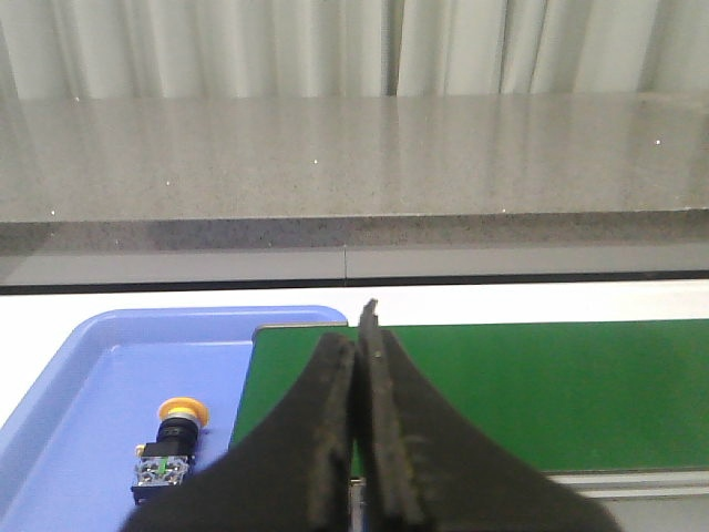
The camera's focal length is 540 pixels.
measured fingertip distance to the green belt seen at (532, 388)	12.1 inches
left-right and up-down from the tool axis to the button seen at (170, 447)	left by 4.9 inches, down by 7.6 inches
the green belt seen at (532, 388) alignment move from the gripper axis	right by 5.1 inches, down by 6.3 inches
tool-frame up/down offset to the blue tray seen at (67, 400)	down by 8.3 inches
